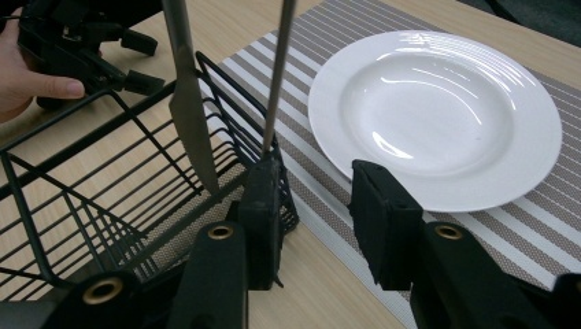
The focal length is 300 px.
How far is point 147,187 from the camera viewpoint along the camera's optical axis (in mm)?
287

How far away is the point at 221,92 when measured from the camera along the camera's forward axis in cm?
17.8

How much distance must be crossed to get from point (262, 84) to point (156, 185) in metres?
0.162

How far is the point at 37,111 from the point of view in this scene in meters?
0.356

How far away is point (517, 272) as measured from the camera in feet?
0.721

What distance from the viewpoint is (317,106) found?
280 mm

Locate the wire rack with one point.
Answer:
[103, 206]

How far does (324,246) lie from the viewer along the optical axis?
24.4cm

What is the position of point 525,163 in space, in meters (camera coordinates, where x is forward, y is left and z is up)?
(0.230, -0.184, 0.000)

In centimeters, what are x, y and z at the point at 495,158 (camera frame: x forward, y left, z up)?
(24.6, -17.1, 0.5)

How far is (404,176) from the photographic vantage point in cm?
24.8

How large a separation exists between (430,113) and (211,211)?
232 millimetres

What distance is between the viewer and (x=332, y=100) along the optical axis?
287mm

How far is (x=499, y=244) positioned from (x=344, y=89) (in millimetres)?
188

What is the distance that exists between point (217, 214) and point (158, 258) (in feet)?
0.193

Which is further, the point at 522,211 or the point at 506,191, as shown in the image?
the point at 522,211

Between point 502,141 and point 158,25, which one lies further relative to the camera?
point 158,25

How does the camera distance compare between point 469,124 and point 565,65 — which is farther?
point 565,65
